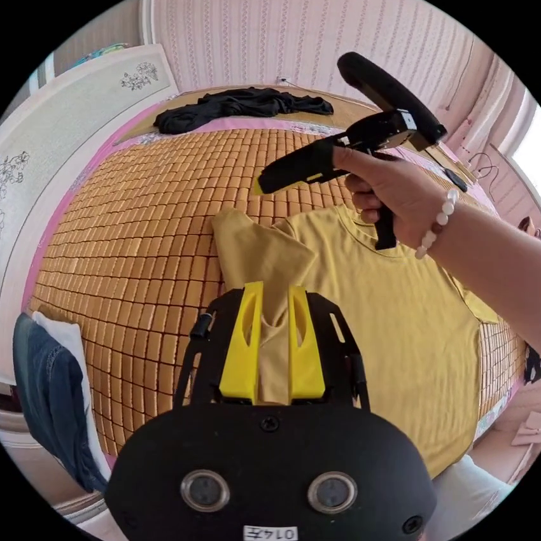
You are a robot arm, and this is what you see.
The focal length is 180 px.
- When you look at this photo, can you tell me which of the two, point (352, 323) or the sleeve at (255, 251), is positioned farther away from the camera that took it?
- The sleeve at (255, 251)
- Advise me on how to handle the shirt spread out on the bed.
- Grip the fabric gently by an edge and smooth out the wrinkles before folding it.
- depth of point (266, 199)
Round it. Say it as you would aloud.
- Thirty-one centimetres
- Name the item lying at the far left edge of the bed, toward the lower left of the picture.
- It is a folded dark blue garment that looks like denim, next to some white fabric.
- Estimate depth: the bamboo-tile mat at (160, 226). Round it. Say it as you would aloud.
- Twenty-eight centimetres
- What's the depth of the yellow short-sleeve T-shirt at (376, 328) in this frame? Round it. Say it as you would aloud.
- Twenty-two centimetres
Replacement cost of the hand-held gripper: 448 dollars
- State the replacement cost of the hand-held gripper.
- The replacement cost of the hand-held gripper is 448 dollars.
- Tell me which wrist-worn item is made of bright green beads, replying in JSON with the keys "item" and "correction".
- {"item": "beaded bracelet", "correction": "The beads are mostly white or cream, not bright green."}
